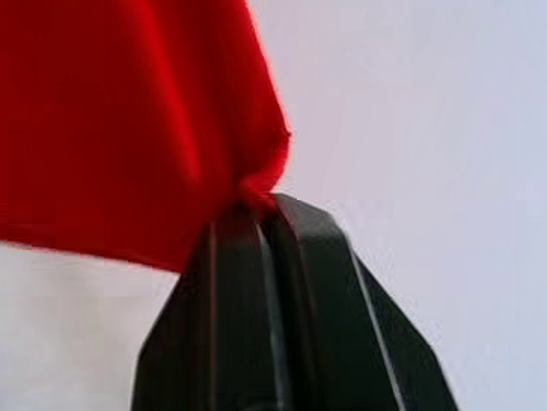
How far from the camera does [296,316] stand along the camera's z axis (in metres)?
0.068

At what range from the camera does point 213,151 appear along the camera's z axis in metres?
0.096

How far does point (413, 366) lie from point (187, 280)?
3.0cm

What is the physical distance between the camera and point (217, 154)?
0.315 ft

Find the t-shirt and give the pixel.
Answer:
(50, 12)

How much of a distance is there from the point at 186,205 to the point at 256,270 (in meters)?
0.026

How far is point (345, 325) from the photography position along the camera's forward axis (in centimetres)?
6.6

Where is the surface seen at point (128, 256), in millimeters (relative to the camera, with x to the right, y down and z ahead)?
(-26, 9, 106)

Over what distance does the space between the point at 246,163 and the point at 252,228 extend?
0.039 ft

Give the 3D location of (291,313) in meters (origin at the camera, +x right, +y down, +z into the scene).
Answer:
(0.002, 0.012, 0.069)

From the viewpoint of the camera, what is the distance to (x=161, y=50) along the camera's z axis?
97 millimetres

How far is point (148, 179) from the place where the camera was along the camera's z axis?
0.330 feet

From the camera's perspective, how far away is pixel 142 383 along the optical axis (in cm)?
6.6

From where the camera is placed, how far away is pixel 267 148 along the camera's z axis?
0.316 ft
